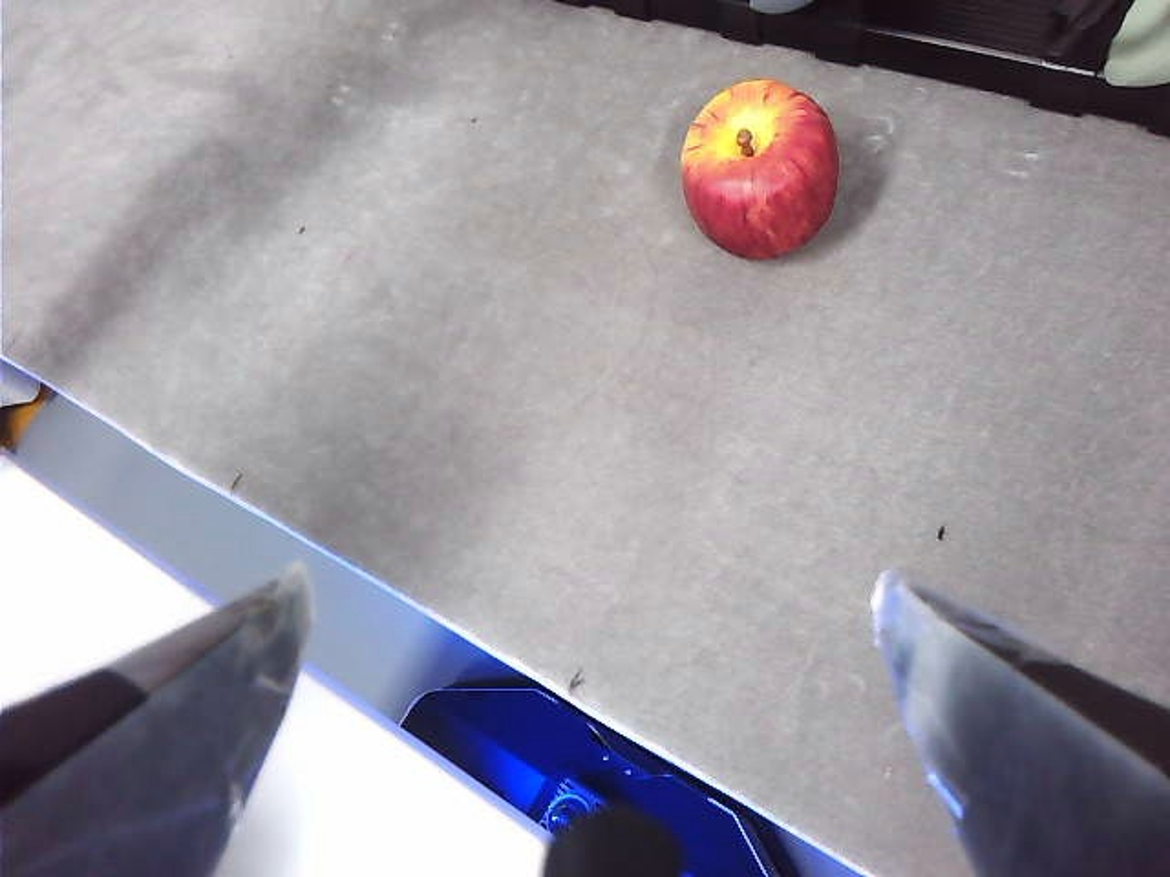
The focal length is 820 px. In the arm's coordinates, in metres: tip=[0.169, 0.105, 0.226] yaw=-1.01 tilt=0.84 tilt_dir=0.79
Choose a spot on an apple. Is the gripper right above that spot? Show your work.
Apple: pixel (759, 169)
Where the gripper would land: (731, 731)
Offset right in the image ≈ 0.032 m
Offset up in the image ≈ 0.216 m
Image right, in the arm's axes = (cos(yaw), sin(yaw)) = (cos(-1.01), sin(-1.01)) = (0.532, -0.847)
Image up, in the arm's axes = (-sin(yaw), cos(yaw)) = (0.847, 0.532)
Move = offset right × image right + offset up × image up = 0.032 × (0.532, -0.847) + 0.216 × (0.847, 0.532) = (0.200, 0.088) m
Target = tip + move = (0.169, 0.105) + (0.200, 0.088) = (0.369, 0.193) m
Distance to move = √(0.200² + 0.088²) = 0.219 m
Lined up (within 0.02 m)? 0.219 ≥ 0.02, so no
